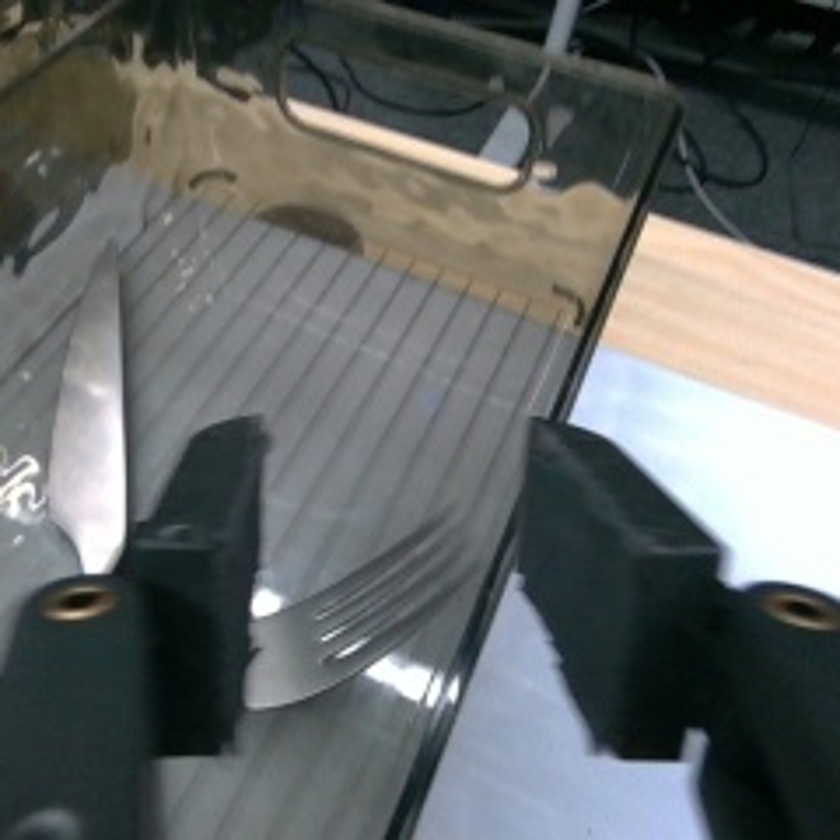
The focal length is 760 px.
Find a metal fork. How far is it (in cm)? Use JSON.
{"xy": [365, 607], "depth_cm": 18.6}
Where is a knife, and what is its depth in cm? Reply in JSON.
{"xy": [89, 411], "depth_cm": 21.5}
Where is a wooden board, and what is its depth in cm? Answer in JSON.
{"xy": [799, 344], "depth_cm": 26.5}
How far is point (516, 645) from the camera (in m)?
0.181
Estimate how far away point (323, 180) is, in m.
0.257
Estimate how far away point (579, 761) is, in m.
0.169
